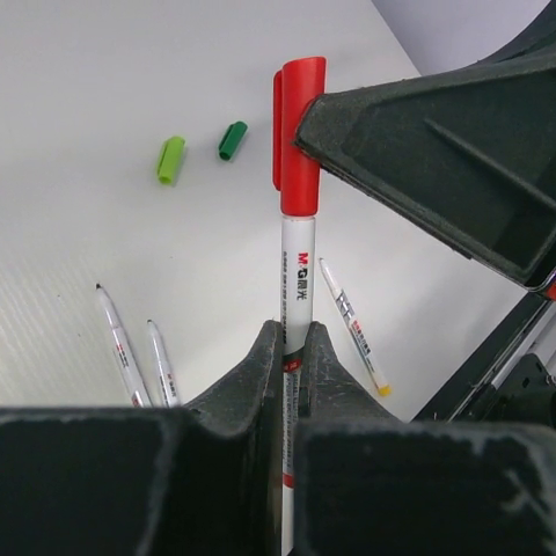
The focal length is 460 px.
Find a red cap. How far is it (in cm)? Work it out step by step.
Location: (300, 80)
Edges: (291, 214), (300, 59)
Size in pixels = √((300 − 291)² + (214 − 59)²) = 155 px
Actual size ≈ 3.9 cm
Distance = focal length × actual size / size in pixels = 460 × 3.9 / 155 = 11.6 cm
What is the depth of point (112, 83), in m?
0.360
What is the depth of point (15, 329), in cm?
26.4
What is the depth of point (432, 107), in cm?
12.1
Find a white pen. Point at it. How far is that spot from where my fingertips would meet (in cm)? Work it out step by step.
Where the fingertips would meet: at (322, 338), depth ≈ 14.9 cm
White pen: at (344, 306), depth ≈ 39.6 cm
Forward = object depth − fingertip depth = 39.6 − 14.9 = 24.7 cm
Right of the fingertips ≈ 2.2 cm
Down from the fingertips ≈ 0.3 cm
Straight-line distance = √(forward² + right² + down²) = √(24.7² + 2.2² + 0.3²) = 24.8 cm
